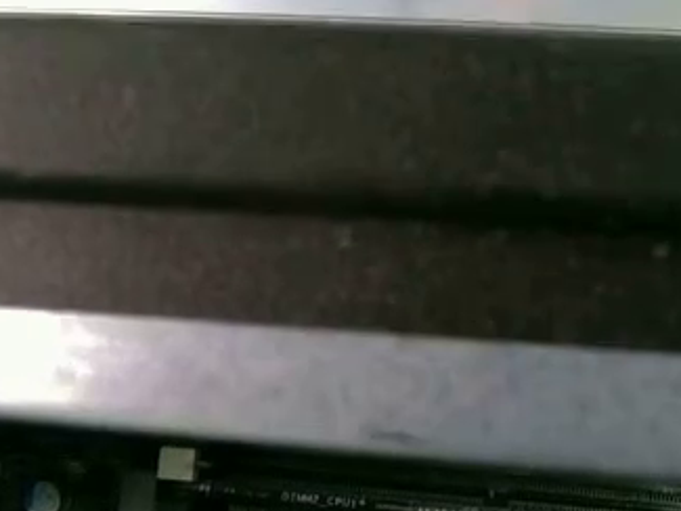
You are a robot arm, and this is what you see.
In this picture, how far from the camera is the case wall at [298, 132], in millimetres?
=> about 37 mm
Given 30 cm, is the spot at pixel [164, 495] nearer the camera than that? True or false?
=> true
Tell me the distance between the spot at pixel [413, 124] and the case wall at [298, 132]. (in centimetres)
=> about 0.5 cm
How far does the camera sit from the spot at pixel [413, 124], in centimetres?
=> about 3.7 cm
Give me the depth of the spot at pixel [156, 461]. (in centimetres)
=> about 17.6 cm
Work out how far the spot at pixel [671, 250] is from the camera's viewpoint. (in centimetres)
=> about 3.6 cm
